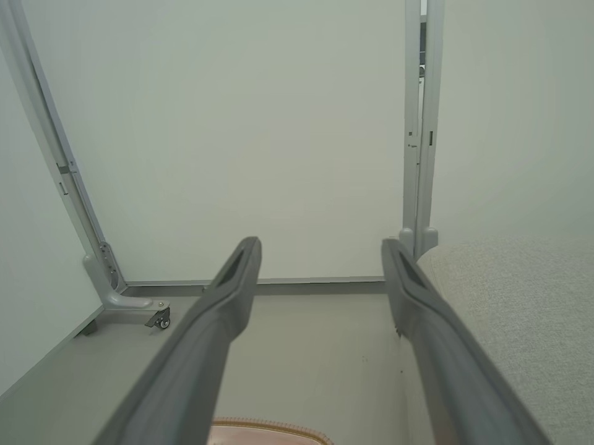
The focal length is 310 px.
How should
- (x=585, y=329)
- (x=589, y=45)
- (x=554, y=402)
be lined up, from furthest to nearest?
(x=589, y=45)
(x=585, y=329)
(x=554, y=402)

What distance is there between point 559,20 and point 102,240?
1375 mm

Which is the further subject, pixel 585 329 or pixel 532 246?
pixel 532 246

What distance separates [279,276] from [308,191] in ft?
0.990

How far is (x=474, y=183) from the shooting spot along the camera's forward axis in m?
0.771

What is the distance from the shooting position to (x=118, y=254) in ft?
3.410

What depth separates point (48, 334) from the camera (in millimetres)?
779

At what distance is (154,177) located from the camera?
2.978 ft

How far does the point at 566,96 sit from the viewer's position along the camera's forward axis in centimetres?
65.8

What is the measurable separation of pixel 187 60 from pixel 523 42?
795 millimetres

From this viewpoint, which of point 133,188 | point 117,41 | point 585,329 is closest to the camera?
point 585,329

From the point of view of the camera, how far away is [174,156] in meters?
0.872

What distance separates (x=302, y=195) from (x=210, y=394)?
802mm

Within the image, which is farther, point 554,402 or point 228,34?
point 228,34

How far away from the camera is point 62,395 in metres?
0.766

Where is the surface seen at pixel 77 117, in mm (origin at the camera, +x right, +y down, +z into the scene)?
(-624, -299, 867)

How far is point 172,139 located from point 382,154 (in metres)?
0.577

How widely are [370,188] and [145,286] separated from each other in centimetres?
84.4

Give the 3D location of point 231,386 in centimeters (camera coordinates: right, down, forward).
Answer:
(-15.6, 39.1, 72.2)

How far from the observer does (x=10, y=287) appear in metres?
0.700

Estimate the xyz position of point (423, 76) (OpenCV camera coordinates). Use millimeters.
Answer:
(304, -351, 707)

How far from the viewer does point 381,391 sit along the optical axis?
651 mm

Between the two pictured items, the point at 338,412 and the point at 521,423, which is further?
the point at 338,412
